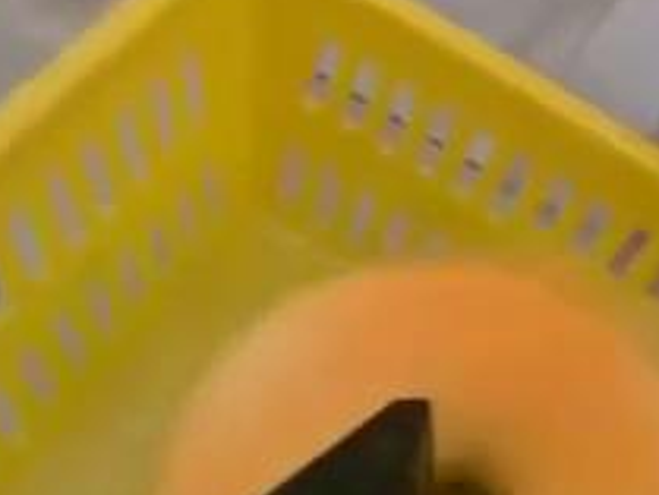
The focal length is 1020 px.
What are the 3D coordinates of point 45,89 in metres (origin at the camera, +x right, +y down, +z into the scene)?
(-0.034, -0.019, 0.135)

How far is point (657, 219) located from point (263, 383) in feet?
0.198

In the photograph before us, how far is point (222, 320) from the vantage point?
18.5 centimetres

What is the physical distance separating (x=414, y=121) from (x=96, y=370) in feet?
0.215

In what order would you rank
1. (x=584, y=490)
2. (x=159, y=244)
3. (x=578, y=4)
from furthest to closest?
(x=578, y=4), (x=159, y=244), (x=584, y=490)

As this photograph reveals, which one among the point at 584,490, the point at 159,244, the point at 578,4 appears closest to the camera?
the point at 584,490

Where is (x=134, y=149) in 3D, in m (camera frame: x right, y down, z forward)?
(-0.027, -0.014, 0.153)

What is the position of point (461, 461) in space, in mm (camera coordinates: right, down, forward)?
(18, 29, 138)

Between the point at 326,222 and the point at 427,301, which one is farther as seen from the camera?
the point at 326,222

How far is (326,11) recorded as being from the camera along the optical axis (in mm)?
154

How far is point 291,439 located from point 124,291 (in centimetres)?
4.5

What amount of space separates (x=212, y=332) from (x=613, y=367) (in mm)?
77

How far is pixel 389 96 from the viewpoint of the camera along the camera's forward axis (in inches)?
6.26

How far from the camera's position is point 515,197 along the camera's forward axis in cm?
15.8

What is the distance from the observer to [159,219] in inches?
6.60

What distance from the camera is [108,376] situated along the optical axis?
177 millimetres

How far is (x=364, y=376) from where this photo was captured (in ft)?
0.461

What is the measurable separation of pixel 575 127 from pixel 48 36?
0.117 metres

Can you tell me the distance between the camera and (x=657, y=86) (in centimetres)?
23.0

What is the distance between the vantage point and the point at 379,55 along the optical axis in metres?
0.154

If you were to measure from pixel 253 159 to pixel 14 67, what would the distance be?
0.187 feet

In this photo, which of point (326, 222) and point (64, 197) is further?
point (326, 222)
